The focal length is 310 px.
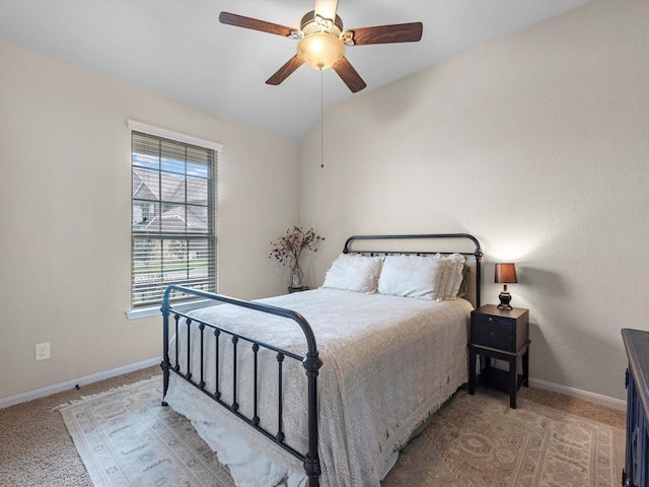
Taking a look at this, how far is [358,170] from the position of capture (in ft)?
12.3

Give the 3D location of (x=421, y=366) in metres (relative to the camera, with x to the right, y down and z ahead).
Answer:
(0.60, 0.76, 1.92)

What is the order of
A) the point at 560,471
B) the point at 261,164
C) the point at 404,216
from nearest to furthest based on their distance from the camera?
1. the point at 560,471
2. the point at 404,216
3. the point at 261,164

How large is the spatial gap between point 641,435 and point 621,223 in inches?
82.6

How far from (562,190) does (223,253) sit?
10.8 ft

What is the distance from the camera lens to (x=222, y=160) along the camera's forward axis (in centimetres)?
357

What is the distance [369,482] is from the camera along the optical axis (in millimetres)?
1400

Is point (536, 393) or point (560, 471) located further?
point (536, 393)

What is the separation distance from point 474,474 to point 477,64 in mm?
3195

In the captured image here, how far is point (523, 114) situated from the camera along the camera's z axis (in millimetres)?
2643

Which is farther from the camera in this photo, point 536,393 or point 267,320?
point 536,393

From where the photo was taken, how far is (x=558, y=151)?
8.16 ft

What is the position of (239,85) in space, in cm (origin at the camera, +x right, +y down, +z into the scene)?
(-89, -165, 325)

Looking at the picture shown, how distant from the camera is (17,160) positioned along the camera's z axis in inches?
91.0

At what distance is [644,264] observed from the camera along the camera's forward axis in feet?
7.12

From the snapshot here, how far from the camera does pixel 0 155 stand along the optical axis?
2.24 meters

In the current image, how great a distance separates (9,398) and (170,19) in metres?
3.08

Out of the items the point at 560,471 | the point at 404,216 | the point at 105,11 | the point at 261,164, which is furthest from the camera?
the point at 261,164

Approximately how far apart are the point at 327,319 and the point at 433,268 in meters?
1.24

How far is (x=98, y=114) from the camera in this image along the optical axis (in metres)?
2.69

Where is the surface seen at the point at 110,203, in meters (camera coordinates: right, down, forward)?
(-1.90, -0.35, 2.74)

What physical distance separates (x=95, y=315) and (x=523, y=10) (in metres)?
4.33
